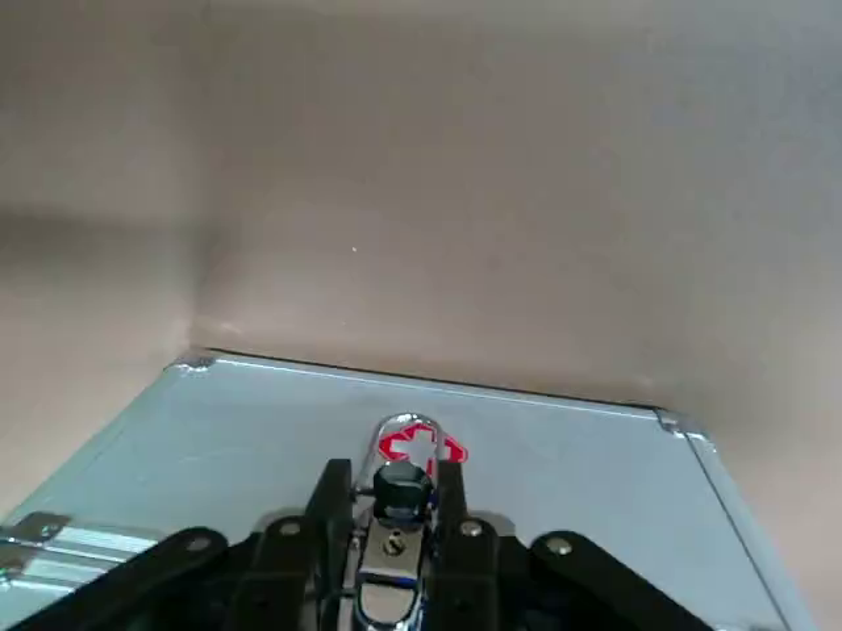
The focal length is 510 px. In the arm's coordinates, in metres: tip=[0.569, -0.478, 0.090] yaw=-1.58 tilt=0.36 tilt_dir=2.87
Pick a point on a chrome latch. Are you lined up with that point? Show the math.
Chrome latch: pixel (387, 586)
Going straight down, the gripper lands at: (396, 488)
Offset right in the image ≈ 0.002 m
Offset up in the image ≈ -0.001 m
Image right, in the arm's axes = (cos(yaw), sin(yaw)) = (cos(-1.58), sin(-1.58)) = (-0.009, -1.000)
Image up, in the arm's axes = (-sin(yaw), cos(yaw)) = (1.000, -0.009)
Move = offset right · image right + offset up · image up = 0.002 · (-0.009, -1.000) + (-0.001) · (1.000, -0.009) = (-0.001, -0.002) m
Goal = tip + move = (0.569, -0.478) + (-0.001, -0.002) = (0.568, -0.480) m
Distance to move = √((-0.001)² + (-0.002)²) = 0.002 m
Lined up (within 0.02 m)? 0.002 < 0.02, so yes
